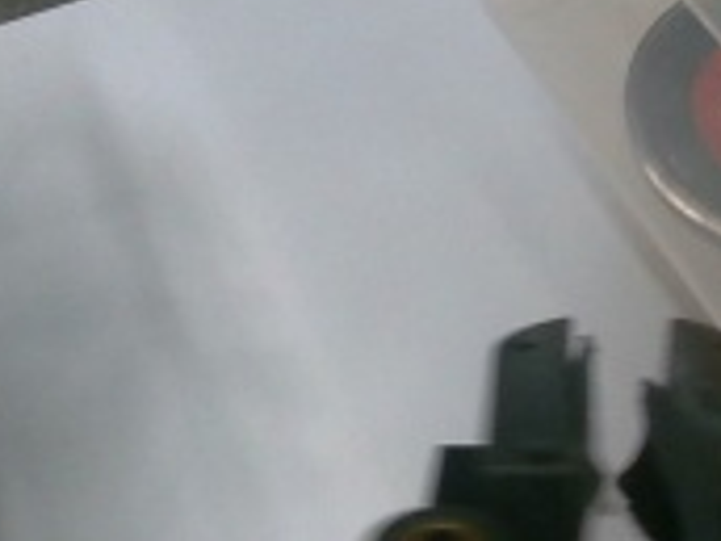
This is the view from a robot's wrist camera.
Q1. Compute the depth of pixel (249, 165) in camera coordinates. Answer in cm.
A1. 32.6

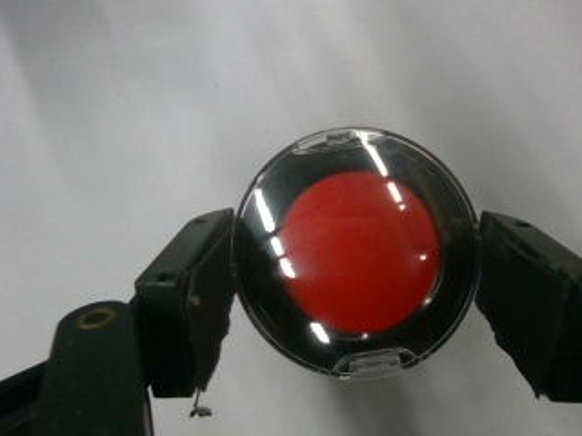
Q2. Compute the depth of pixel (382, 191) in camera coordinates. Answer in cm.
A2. 8.3

